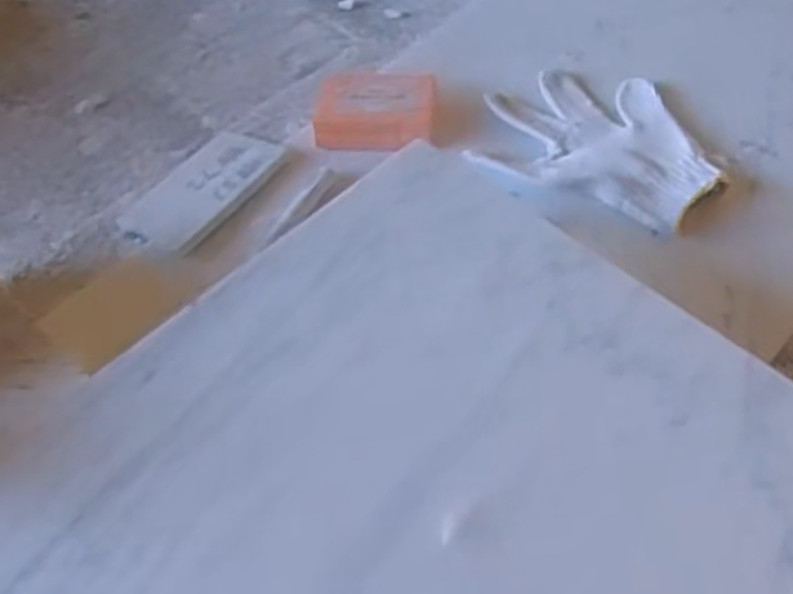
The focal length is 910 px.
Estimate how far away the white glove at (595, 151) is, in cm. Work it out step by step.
Opposite edges: (484, 96), (724, 183)
Physical size ≈ 19.5 cm
Apparent size = sqrt((724 - 484)^2 + (183 - 96)^2) = 255 px
Distance = focal length * physical size / apparent size = 910 * 19.5 / 255 = 69.6 cm
